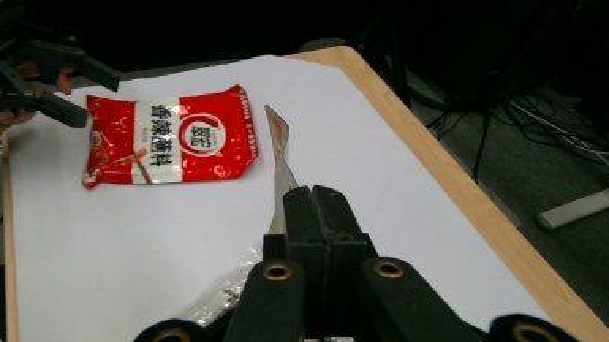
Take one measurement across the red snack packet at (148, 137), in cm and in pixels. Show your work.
Real span ≈ 20.4 cm
Endpoints: (91, 141), (254, 131)
Span in pixels = √((254 - 91)² + (141 - 131)²) = 163 px
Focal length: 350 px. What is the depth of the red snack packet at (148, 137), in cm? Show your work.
Depth = focal length · real span / span in pixels = 350 · 20.4 / 163 = 43.8 cm
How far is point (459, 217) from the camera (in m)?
0.444
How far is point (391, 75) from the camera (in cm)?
160.1
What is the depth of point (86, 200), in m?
0.399
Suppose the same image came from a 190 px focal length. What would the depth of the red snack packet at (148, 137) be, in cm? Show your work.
Depth = focal length · real span / span in pixels = 190 · 20.4 / 163 = 23.8 cm
